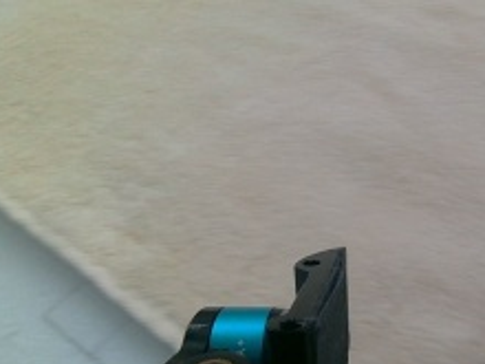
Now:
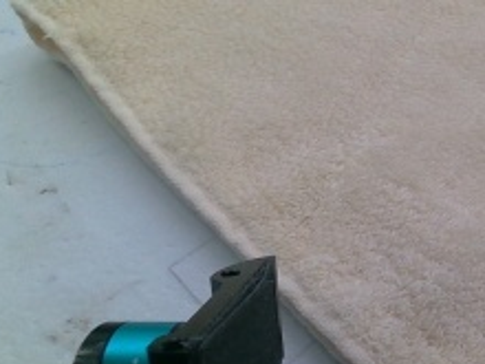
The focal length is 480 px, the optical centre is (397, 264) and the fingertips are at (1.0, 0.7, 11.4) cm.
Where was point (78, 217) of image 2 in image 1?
out of view
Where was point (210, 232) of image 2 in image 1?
[80, 277]
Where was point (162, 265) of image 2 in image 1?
[34, 315]
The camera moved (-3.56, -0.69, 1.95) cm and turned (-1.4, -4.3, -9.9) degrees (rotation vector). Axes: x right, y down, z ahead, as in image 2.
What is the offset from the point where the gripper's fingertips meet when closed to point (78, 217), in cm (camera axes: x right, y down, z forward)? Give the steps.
Match in image 1: out of view, so can't triangulate
Estimated depth ≈ 14.9 cm
Right of the camera = (x - centre x) × depth / focal length = (78 - 397) × 14.9 / 480 = -9.9 cm
Down from the camera = (y - centre y) × depth / focal length = (217 - 264) × 14.9 / 480 = -1.5 cm
Offset = (right, down, depth) - fingertips = (-9.9, -1.5, 14.9) - (1.0, 0.7, 11.4) = (-10.9, -2.2, 3.5) cm
Would closing now pinch that exact spot? no
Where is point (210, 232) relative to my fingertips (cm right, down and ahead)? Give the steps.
Match in image 1: (80, 277)
Lens distortion: small
Without the rotation = (80, 277) rotated by (1.4, 4.3, 9.9) degrees = (132, 216)
Disparity in x = 132 - 210 = -78 px
Pixels from centre = 132 - 397 = -265 px
Depth = (focal length × move right - pixels from centre × move ahead) / disparity = (480 × (-3.56) - (-265) × 1.95) / (-78) = (-1708.8 - (-516.75)) / (-78) = -1192.05 / (-78) = 15.3 cm
Right of the camera = (x - centre x) × depth / focal length = (210 - 397) × 15.3 / 480 = -6.0 cm
Down from the camera = (y - centre y) × depth / focal length = (232 - 264) × 15.3 / 480 = -1.0 cm
Offset = (right, down, depth) - fingertips = (-6.0, -1.0, 15.3) - (1.0, 0.7, 11.4) = (-7.0, -1.7, 3.9) cm
Would closing now pinch that exact spot? no
